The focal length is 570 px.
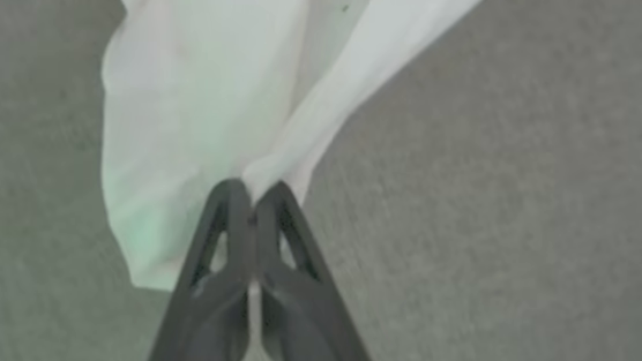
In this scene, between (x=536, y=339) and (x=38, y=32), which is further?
(x=536, y=339)

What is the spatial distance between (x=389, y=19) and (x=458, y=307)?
0.300 ft

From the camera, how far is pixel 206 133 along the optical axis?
0.424 ft

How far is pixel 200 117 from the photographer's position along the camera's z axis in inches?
5.08

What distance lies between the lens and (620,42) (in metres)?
0.172

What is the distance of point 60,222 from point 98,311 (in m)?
0.027

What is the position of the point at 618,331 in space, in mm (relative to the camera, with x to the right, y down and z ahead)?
(90, 46, 191)

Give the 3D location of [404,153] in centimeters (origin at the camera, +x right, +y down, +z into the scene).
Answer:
(2.3, -0.8, 16.5)

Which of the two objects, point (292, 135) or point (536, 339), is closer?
point (292, 135)

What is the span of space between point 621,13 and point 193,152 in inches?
5.18

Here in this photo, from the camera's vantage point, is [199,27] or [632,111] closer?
[199,27]

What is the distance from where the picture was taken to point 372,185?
164 millimetres

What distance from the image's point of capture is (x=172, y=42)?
0.126 metres

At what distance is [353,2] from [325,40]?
0.011 m

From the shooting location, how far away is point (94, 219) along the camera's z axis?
0.489 ft

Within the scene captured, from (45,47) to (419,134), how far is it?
10.5 centimetres

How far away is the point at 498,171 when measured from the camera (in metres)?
0.171

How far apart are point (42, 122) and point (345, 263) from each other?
92mm

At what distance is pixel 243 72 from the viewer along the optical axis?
12.6 cm

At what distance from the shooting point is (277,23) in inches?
4.89

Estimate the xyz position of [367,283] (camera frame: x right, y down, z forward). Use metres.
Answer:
(0.012, 0.029, 0.170)
